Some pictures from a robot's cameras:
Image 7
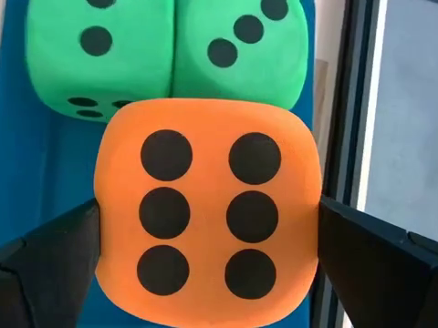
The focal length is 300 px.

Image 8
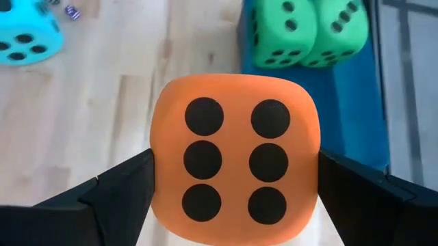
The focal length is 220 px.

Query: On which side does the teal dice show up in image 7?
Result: Left
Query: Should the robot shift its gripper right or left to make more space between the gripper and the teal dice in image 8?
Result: Left
